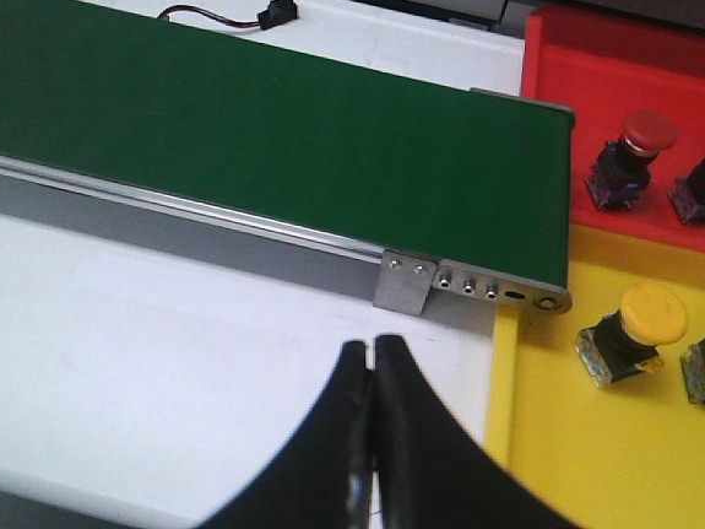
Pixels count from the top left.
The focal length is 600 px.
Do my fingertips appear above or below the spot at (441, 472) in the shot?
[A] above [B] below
A
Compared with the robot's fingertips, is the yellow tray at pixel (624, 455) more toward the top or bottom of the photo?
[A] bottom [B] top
A
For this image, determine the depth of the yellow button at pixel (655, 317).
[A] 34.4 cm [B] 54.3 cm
A
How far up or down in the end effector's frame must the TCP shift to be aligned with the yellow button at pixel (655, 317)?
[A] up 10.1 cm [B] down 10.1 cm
B
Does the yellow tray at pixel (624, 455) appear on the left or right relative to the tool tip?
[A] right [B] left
A
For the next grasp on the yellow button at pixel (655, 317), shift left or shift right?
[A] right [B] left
A
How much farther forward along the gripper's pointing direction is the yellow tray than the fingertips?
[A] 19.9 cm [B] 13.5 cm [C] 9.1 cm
A
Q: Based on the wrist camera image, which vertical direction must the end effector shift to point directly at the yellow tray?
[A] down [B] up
A
